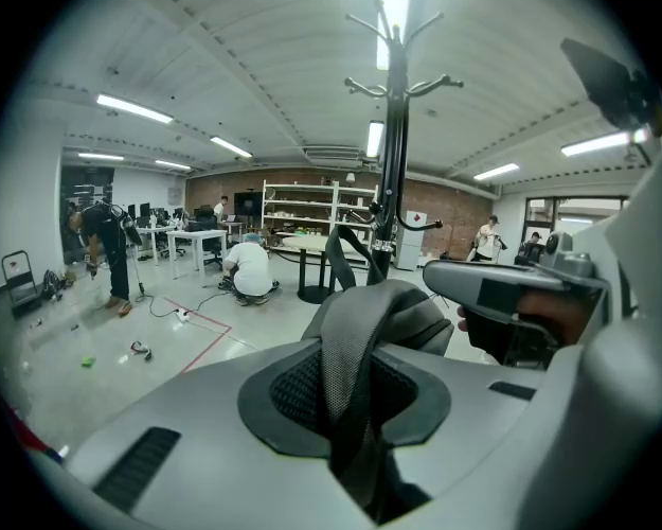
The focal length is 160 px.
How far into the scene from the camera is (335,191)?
3520mm

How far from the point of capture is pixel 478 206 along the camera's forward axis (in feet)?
11.287

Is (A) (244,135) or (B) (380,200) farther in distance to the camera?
(A) (244,135)

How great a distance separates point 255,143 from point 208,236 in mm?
2686

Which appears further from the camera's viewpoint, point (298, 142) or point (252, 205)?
point (252, 205)

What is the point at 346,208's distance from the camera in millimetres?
3765

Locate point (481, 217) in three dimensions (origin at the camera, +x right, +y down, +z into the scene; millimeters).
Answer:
(4381, -1375, 3492)

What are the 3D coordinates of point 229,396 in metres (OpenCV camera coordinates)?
(-0.038, 0.049, 0.044)

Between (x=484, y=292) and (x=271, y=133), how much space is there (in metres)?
3.961

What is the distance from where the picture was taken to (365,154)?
3.179m

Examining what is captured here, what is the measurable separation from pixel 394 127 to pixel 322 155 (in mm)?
3860

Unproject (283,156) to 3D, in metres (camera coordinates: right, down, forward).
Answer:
(-1.286, -2.885, 3.689)

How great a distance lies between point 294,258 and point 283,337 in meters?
2.674

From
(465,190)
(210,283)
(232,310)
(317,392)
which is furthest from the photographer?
(465,190)

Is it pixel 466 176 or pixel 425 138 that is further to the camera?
pixel 466 176

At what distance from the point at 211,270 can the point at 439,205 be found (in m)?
5.521

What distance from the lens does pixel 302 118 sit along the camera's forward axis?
7.182 ft

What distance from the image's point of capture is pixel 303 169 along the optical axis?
3.857 metres

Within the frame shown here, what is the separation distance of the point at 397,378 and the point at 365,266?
3.616m

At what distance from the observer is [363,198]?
146.34 inches

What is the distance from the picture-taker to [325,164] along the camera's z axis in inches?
149.00

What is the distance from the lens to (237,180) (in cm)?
412.0

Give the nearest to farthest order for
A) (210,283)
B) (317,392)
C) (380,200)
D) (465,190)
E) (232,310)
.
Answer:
(317,392) → (380,200) → (232,310) → (210,283) → (465,190)
